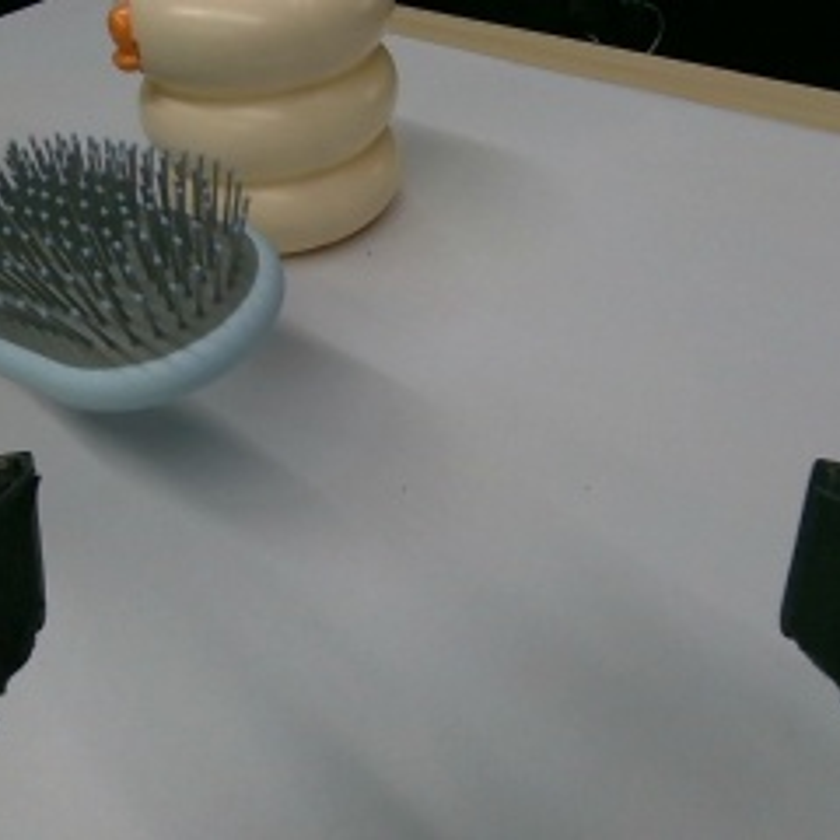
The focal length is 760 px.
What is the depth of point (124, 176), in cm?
21.1
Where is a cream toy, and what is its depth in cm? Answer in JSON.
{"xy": [271, 75], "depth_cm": 25.4}
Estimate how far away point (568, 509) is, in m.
0.209
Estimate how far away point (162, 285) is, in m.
0.185
